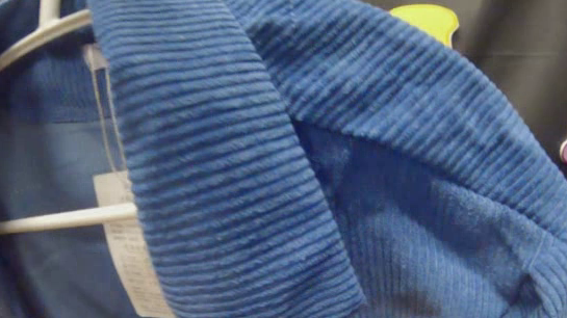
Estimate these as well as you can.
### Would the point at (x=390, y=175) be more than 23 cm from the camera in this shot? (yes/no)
no

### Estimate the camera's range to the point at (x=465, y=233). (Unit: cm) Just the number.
10.2

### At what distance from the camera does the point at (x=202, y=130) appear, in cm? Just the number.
7.9

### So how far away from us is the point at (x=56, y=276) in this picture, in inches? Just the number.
5.3

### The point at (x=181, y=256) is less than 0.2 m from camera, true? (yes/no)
yes

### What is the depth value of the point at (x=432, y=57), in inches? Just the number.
3.7

